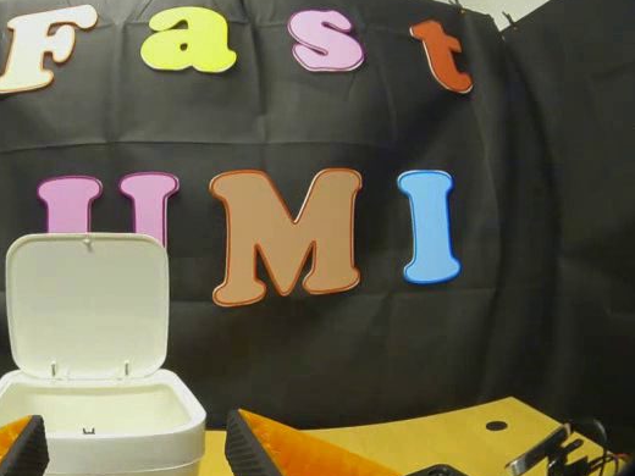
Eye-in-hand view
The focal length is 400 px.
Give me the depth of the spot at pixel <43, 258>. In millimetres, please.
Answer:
335 mm
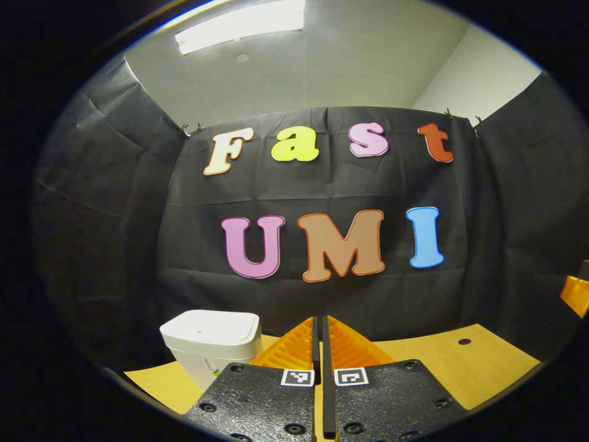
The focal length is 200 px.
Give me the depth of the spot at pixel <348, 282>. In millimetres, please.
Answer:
720 mm
